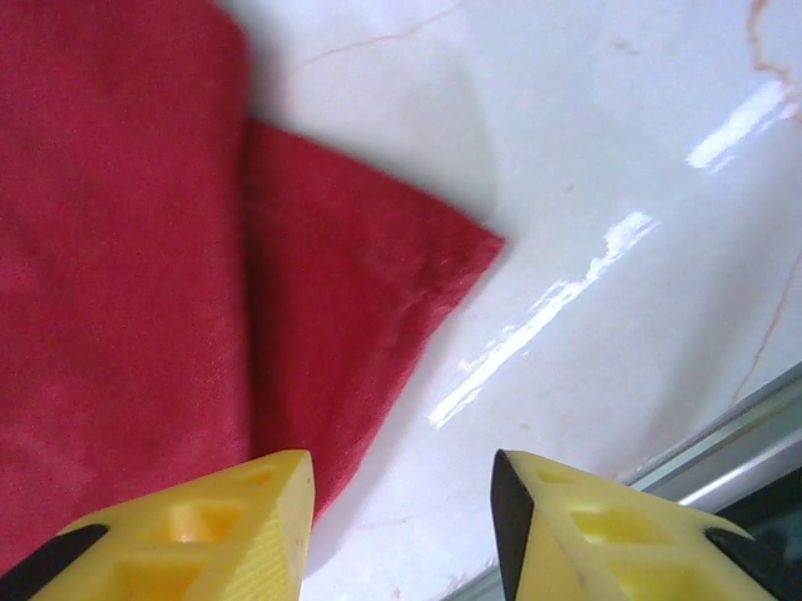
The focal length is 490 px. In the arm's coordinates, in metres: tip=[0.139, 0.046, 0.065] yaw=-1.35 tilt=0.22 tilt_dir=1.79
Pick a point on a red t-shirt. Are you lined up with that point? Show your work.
Red t-shirt: pixel (338, 313)
Spot straight below the gripper: (447, 333)
Gap right in the image ≈ -0.030 m
Gap up in the image ≈ 0.006 m
Image right, in the arm's axes = (cos(yaw), sin(yaw)) = (cos(-1.35), sin(-1.35)) = (0.219, -0.976)
Image up, in the arm's axes = (-sin(yaw), cos(yaw)) = (0.976, 0.219)
Move = gap right · image right + gap up · image up = -0.030 · (0.219, -0.976) + 0.006 · (0.976, 0.219) = (-0.001, 0.031) m
New position = tip + move = (0.139, 0.046) + (-0.001, 0.031) = (0.138, 0.077) m
Distance to move = √((-0.001)² + 0.031²) = 0.031 m
Lined up (within 0.02 m)? 0.031 ≥ 0.02, so no
